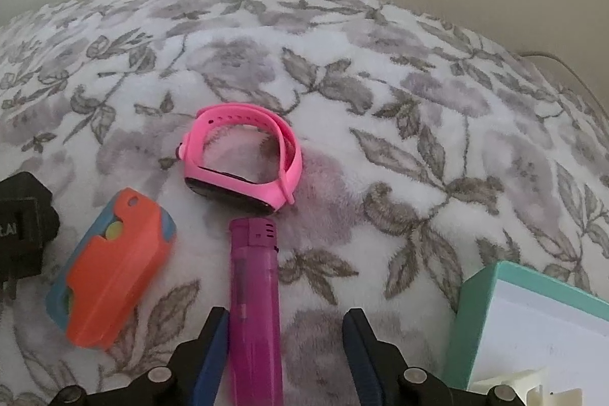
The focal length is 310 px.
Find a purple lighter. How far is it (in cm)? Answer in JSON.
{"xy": [257, 374], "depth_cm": 10.9}
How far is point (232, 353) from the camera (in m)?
0.11
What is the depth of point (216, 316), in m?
0.11
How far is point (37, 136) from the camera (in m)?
0.18
